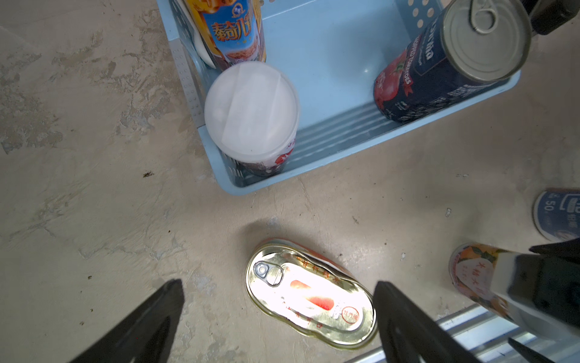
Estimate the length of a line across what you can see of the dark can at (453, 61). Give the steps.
Real size ≈ 6.6 cm
Endpoints: (432, 21), (471, 96)
Apparent size = √((471 − 432)² + (96 − 21)²) = 85 px
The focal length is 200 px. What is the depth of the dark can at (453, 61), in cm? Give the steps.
Distance from the camera = focal length × real size ÷ apparent size = 200 × 6.6 ÷ 85 = 15.5 cm
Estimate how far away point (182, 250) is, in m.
0.246
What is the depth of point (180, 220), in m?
0.249
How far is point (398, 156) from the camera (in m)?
0.261
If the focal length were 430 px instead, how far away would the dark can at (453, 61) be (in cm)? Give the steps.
Distance from the camera = focal length × real size ÷ apparent size = 430 × 6.6 ÷ 85 = 33.4 cm
